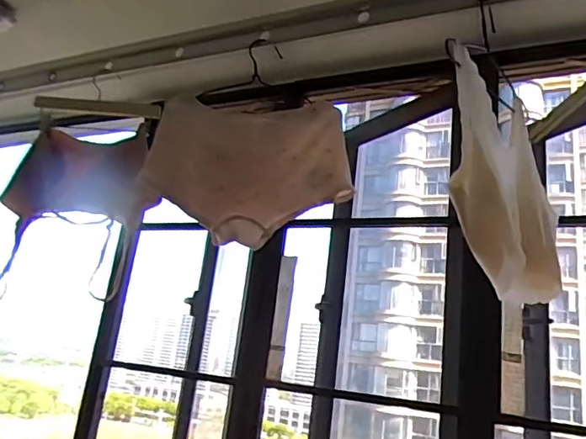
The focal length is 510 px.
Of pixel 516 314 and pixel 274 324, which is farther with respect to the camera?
pixel 274 324

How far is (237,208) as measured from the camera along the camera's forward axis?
0.79m

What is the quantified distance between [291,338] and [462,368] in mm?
441

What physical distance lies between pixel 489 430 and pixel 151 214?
109.1 cm

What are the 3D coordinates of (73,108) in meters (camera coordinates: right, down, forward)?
(-0.448, -0.228, 1.047)

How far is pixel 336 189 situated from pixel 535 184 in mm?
278

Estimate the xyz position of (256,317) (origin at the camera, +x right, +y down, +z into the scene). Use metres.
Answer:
(-0.091, 0.243, 1.273)

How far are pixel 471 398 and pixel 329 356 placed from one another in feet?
1.53

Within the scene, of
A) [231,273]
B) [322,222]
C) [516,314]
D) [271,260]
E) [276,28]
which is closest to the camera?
[276,28]

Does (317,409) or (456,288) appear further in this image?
(317,409)

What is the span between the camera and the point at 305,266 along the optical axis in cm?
145.4

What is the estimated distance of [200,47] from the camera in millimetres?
1020

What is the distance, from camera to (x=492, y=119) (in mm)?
622

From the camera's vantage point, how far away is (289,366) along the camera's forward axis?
134.8 centimetres

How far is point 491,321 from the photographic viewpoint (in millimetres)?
1018

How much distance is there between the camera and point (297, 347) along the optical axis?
1.36m

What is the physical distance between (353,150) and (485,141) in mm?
1024

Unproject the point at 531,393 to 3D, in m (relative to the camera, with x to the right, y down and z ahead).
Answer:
(0.559, 0.407, 1.202)

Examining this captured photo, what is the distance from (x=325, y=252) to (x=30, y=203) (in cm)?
81.1

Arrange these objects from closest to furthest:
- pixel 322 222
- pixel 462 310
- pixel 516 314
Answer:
1. pixel 516 314
2. pixel 462 310
3. pixel 322 222

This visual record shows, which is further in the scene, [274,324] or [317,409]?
[317,409]

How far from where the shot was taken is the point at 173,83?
127.0cm

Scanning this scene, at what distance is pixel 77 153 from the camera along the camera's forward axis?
1.10m
